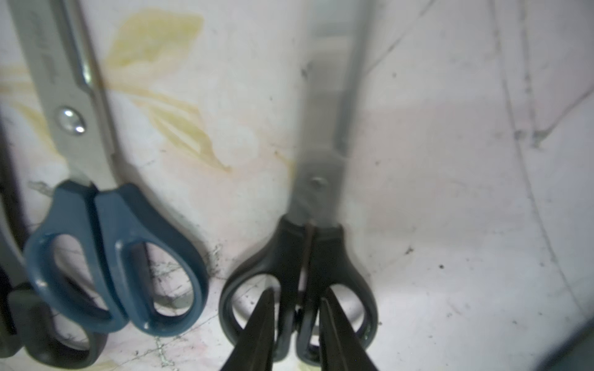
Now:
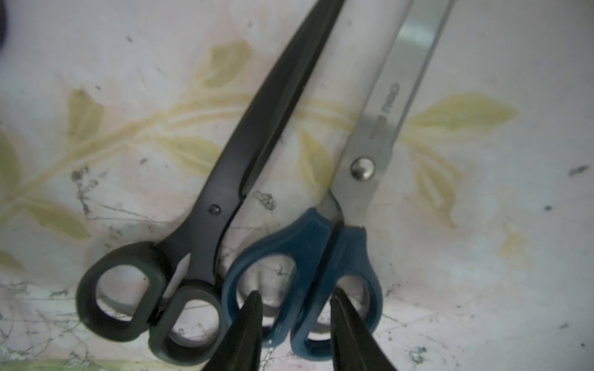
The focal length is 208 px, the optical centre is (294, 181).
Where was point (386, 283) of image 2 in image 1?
[210, 246]
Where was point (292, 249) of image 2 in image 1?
[71, 231]
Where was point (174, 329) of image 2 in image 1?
[63, 334]
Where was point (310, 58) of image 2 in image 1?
out of view
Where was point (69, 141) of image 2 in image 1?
out of view
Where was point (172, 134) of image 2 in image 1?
out of view
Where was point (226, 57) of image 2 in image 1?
out of view
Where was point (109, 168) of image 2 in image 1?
out of view
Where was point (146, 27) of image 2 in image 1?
out of view
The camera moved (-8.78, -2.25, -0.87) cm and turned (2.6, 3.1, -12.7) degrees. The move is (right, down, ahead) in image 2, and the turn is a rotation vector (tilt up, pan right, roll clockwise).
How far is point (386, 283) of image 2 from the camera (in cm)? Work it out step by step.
Match in image 1: (210, 246)
Lens distortion: small, but non-square pixels can throw off triangulation
Depth by eye ≈ 9.3 cm
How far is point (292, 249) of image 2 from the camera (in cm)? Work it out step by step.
Match in image 1: (71, 231)
Lens distortion: small
With the camera's turn undone = (71, 231) rotated by (-2.6, -3.1, 12.7) degrees = (36, 189)
Parallax in x = 36 - 292 = -256 px
Pixels from centre = 36 - 294 = -258 px
Depth = (focal length × move right - pixels from centre × move ahead) / parallax = (208 × (-8.78) - (-258) × (-0.87)) / (-256) = (-1826.24 - 224.46) / (-256) = -2050.7 / (-256) = 8.0 cm
